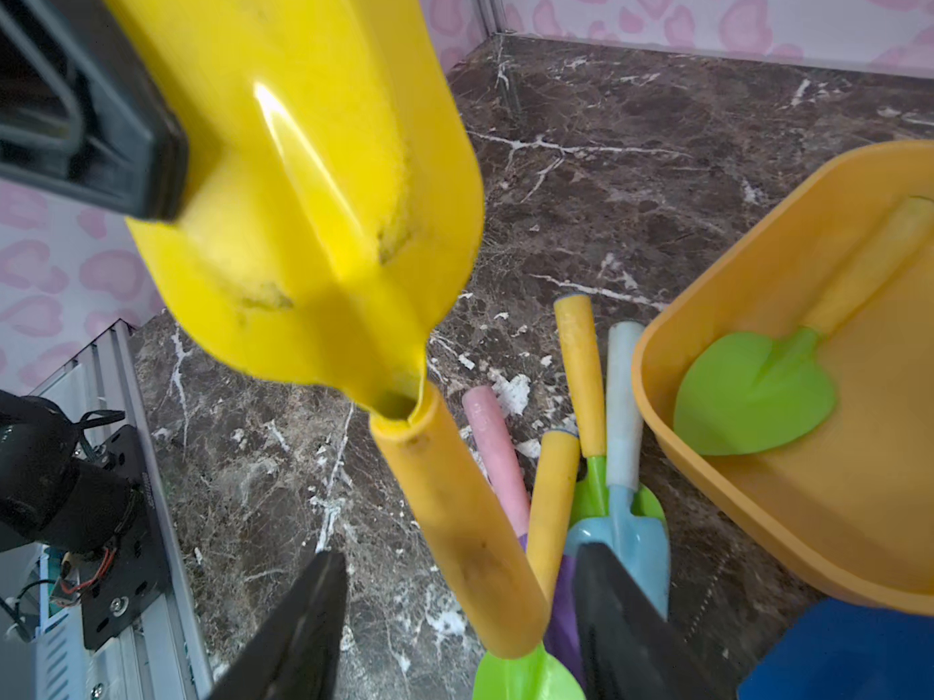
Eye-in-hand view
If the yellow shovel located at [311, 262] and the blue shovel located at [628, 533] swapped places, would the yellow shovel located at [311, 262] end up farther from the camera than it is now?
Yes
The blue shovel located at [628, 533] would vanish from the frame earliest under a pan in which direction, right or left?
Left
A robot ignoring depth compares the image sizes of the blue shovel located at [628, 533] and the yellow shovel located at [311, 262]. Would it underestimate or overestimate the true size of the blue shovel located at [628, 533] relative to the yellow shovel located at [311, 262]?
Underestimate
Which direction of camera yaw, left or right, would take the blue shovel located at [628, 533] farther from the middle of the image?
Left
